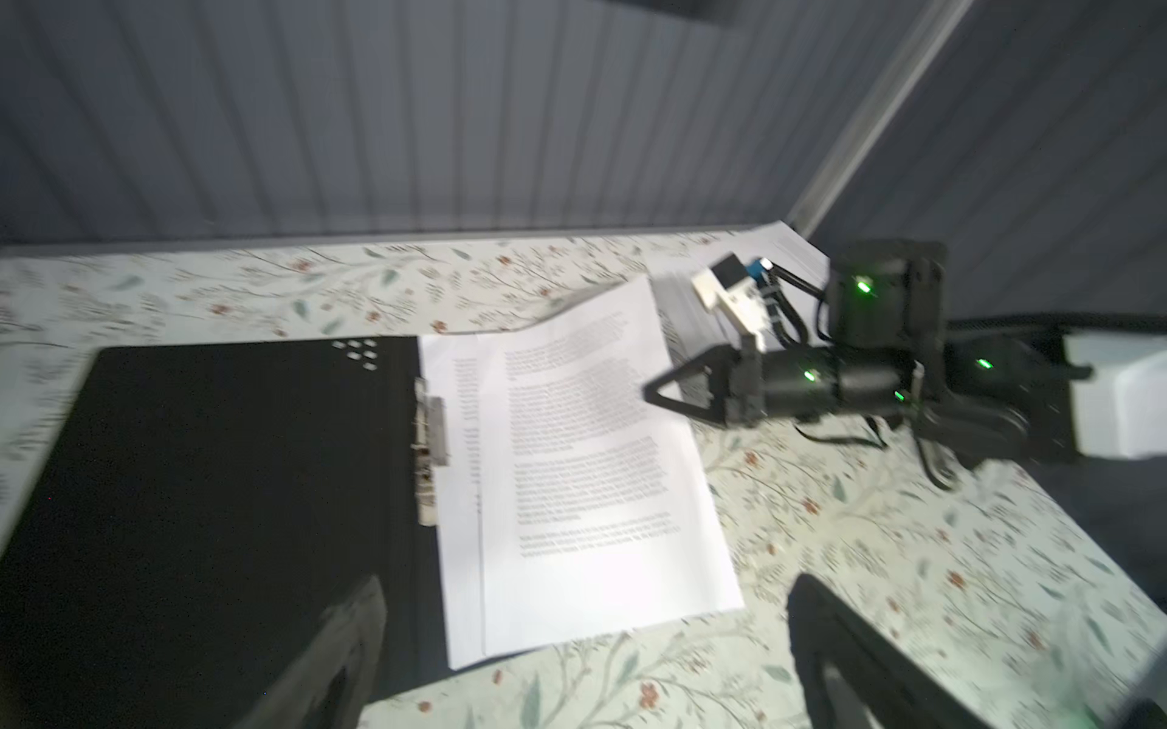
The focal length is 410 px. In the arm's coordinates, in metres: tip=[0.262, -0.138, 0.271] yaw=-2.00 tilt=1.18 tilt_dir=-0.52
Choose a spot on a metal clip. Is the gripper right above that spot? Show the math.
Metal clip: pixel (434, 443)
Where the gripper would land: (498, 695)
Gap right in the image ~ -0.081 m
Gap up in the image ~ 0.176 m
Image right, in the arm's axes = (cos(yaw), sin(yaw)) = (cos(-2.00), sin(-2.00)) = (-0.416, -0.909)
Image up, in the arm's axes = (-sin(yaw), cos(yaw)) = (0.909, -0.416)
Move = gap right * image right + gap up * image up = -0.081 * (-0.416, -0.909) + 0.176 * (0.909, -0.416) = (0.194, 0.000) m
Goal = tip + move = (0.262, -0.138) + (0.194, 0.000) = (0.456, -0.138) m
Length of the move = sqrt(0.194**2 + 0.000**2) = 0.194 m
Lined up (within 0.02 m)? 0.194 >= 0.02, so no
